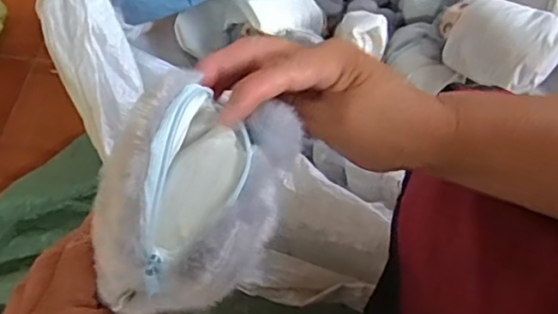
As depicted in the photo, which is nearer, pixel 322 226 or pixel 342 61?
pixel 342 61

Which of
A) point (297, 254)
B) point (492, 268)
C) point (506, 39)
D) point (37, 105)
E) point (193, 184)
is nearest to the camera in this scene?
point (193, 184)

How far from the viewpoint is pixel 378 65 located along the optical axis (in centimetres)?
33.4

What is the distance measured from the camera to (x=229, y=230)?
24.6 centimetres

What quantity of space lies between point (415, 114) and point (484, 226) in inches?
3.82

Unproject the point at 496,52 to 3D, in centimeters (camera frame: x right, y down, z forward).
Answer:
(24.6, -11.8, 67.0)

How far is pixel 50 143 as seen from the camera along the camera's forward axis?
2.950ft

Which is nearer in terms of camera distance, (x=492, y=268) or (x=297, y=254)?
(x=492, y=268)

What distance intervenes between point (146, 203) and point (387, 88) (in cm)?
15.6

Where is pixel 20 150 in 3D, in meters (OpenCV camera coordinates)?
(-0.409, -0.010, 0.902)

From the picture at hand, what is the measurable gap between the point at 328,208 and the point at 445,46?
0.841 feet

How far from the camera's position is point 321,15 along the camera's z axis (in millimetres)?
868

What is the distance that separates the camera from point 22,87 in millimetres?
949

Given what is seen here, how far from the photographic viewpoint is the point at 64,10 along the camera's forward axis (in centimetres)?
62.0

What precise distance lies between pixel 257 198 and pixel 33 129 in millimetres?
746

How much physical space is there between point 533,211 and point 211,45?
2.013ft

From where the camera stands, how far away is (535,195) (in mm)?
368

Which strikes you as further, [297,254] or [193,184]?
[297,254]

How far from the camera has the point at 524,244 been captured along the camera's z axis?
373 millimetres

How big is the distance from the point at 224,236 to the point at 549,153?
0.708 ft

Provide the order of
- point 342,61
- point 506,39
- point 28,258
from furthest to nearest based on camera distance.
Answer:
point 28,258 > point 506,39 > point 342,61

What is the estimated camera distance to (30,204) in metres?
0.77

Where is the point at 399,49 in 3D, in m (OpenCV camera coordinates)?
(0.163, -0.147, 0.801)
